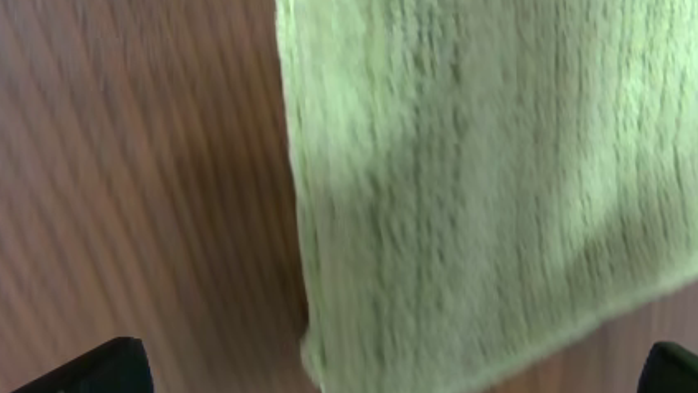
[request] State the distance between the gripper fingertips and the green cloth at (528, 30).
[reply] 9cm
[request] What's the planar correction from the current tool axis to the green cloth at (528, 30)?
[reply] 4cm to the right, 5cm up
